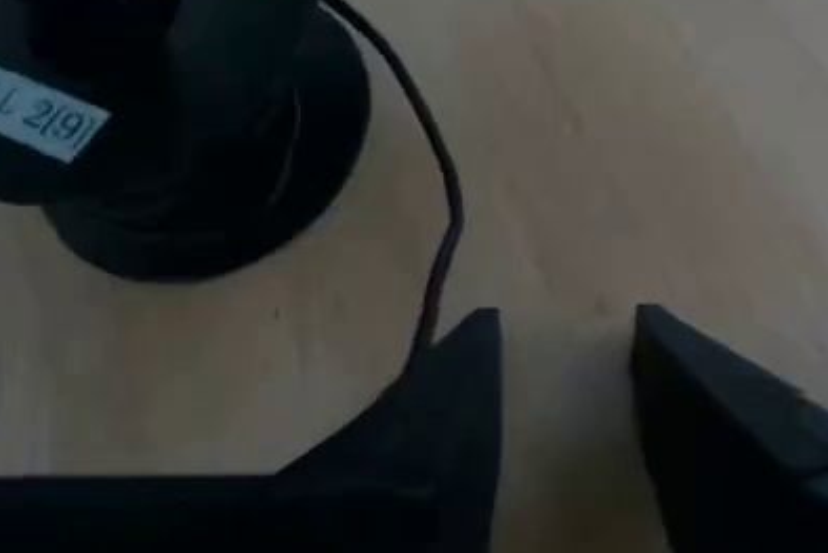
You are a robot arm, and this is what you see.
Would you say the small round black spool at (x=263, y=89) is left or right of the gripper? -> Left.
